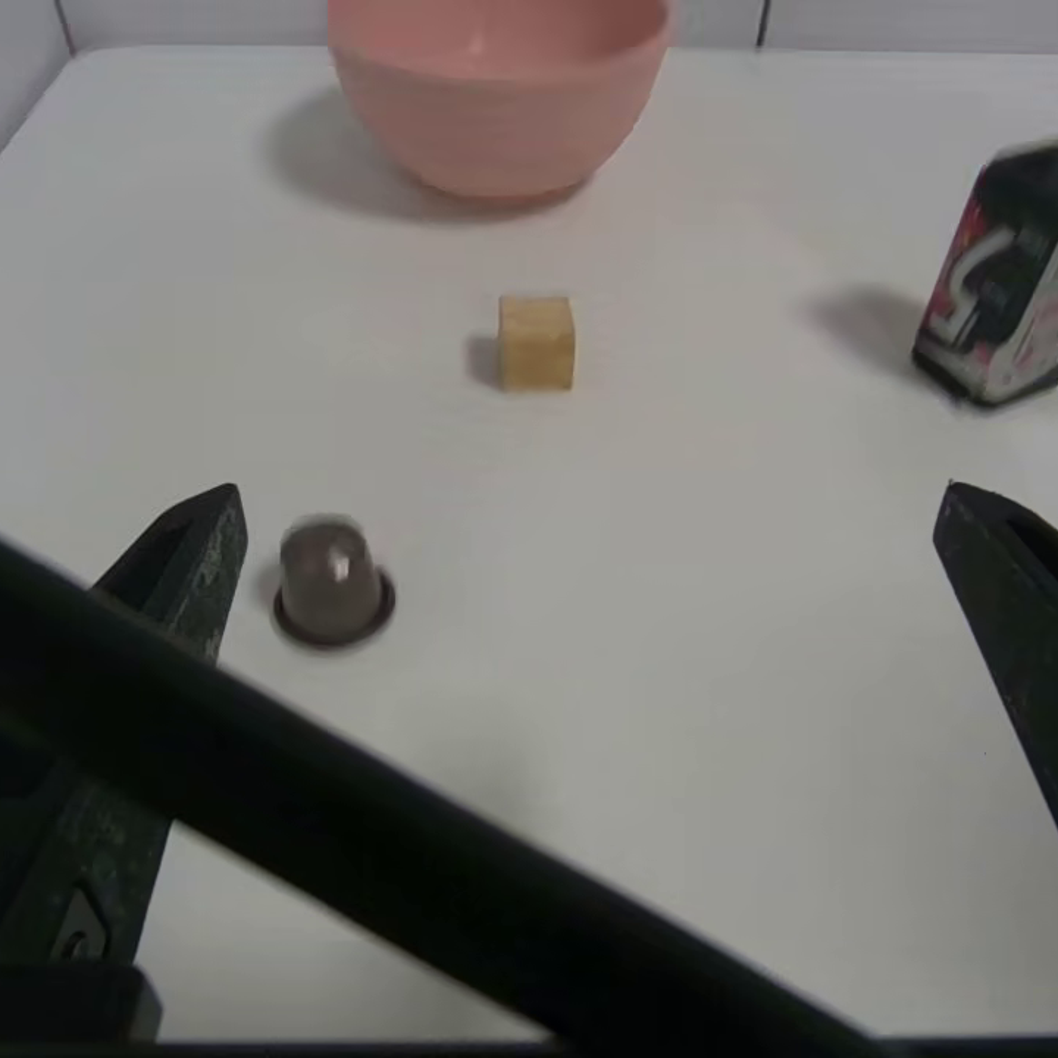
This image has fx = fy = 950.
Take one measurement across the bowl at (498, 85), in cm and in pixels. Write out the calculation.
Actual size ≈ 12.1 cm
Opposite edges: (348, 99), (645, 99)
Apparent size = 645 - 348 = 297 px
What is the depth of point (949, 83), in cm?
51.8
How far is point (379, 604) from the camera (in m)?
0.274
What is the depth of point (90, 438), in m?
0.325
